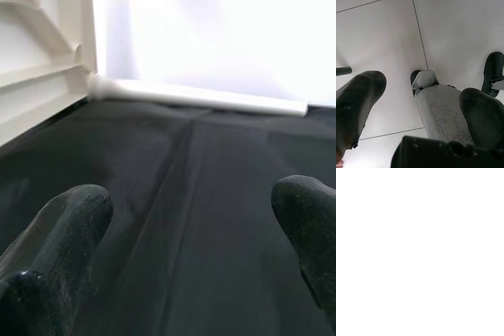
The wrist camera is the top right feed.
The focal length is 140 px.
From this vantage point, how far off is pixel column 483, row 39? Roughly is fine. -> 0.57 m.
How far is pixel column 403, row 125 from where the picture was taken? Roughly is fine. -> I'd estimate 0.63 m.
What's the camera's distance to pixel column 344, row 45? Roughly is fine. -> Approximately 0.57 m.
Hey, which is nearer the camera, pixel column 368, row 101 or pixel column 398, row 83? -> Pretty sure it's pixel column 368, row 101.
